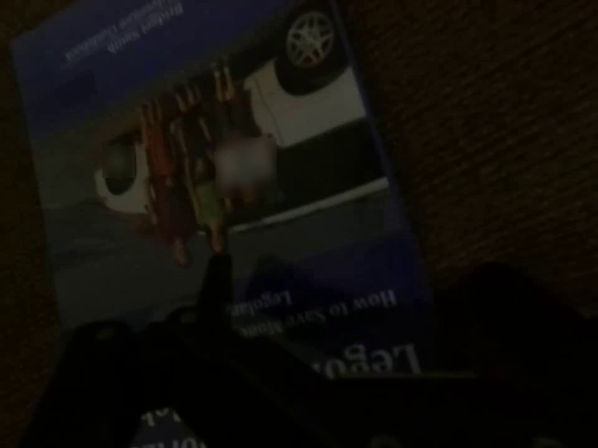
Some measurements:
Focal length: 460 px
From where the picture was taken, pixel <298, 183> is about 0.166 m away.
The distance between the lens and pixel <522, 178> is 0.147 m.
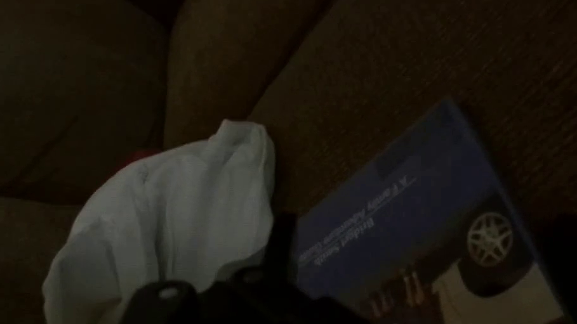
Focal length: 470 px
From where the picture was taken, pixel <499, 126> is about 0.178 m away.
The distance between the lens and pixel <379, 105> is 0.253 m.
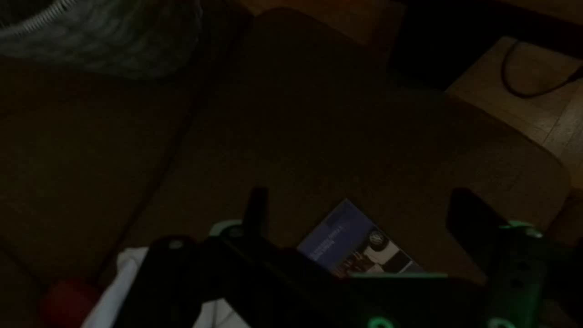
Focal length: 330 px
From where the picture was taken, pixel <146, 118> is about 0.564 m away.
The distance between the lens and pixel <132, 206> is 0.581 m.
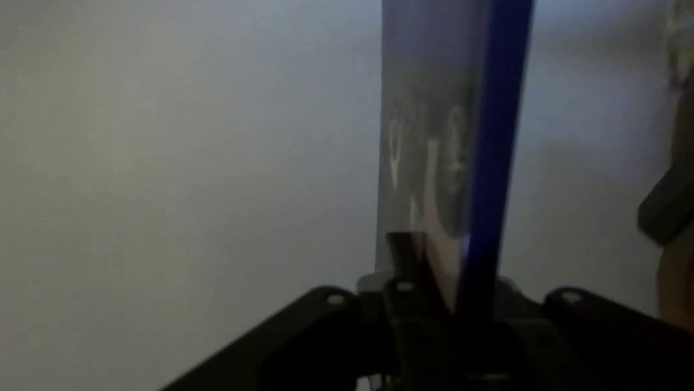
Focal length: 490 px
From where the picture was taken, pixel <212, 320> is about 0.576 m away.
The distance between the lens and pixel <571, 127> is 0.548 m.
